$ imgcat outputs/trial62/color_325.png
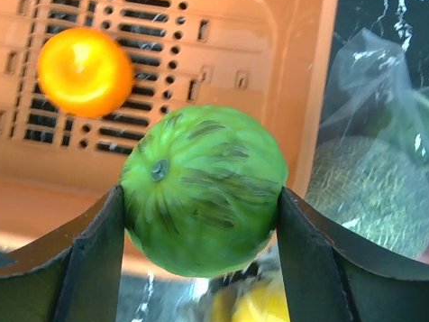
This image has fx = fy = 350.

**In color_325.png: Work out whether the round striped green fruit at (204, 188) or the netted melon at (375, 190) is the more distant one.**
netted melon

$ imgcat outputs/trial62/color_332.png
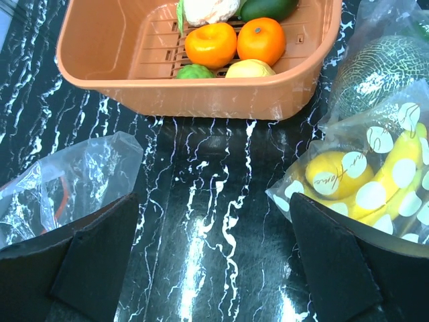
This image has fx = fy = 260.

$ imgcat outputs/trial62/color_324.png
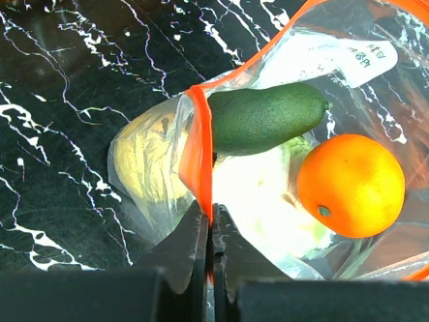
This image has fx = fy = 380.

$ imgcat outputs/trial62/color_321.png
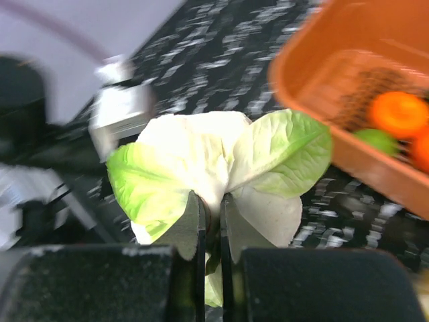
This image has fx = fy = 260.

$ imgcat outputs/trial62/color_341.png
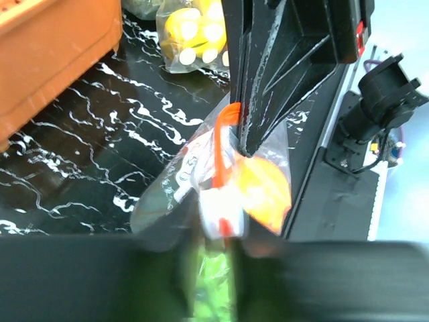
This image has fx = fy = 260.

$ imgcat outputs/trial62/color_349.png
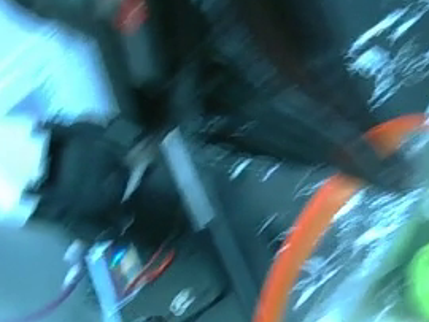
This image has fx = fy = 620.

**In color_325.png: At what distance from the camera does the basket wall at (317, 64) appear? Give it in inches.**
8.1

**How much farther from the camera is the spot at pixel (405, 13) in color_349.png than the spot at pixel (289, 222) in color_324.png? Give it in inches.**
9.0

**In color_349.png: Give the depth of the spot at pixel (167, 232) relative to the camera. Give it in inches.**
22.0

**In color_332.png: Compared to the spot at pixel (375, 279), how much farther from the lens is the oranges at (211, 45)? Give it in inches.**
13.4

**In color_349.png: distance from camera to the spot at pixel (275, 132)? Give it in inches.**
9.0

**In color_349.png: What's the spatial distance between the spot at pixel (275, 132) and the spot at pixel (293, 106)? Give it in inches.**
0.9

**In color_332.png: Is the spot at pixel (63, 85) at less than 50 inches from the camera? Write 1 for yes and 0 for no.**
1

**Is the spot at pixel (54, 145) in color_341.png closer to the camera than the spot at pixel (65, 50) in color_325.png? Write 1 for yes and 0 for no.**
0

